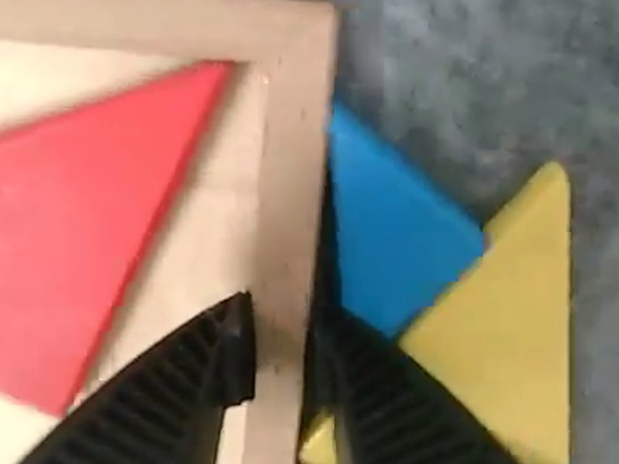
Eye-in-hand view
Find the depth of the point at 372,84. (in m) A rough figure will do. 0.11 metres.
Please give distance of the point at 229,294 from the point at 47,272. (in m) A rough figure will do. 0.03 metres.
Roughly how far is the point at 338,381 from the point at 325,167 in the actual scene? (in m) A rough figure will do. 0.03 metres.
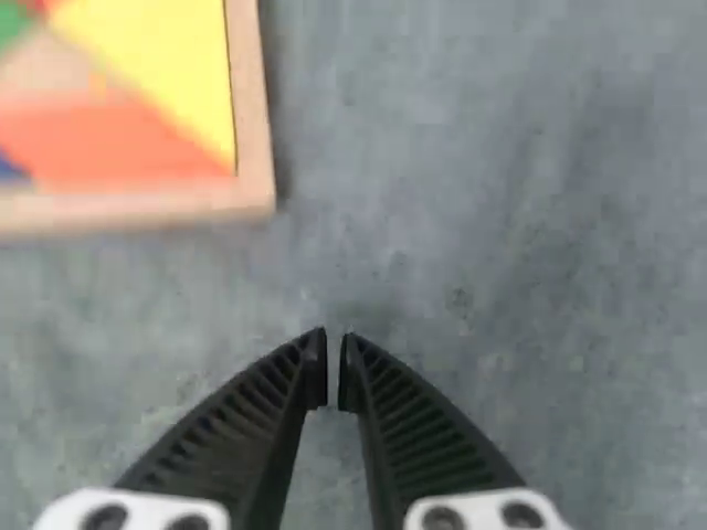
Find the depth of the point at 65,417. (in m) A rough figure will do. 0.13 metres.
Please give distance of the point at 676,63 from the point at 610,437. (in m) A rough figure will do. 0.11 metres.
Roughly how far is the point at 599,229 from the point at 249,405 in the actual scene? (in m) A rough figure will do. 0.11 metres.
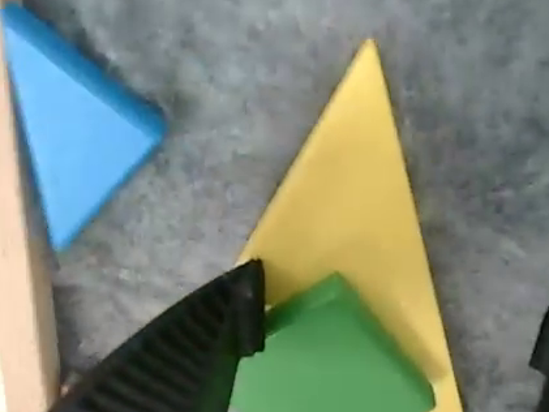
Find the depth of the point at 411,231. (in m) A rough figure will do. 0.12 metres.
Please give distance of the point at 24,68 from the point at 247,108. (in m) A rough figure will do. 0.04 metres.
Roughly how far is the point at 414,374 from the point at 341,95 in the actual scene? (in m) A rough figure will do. 0.06 metres.
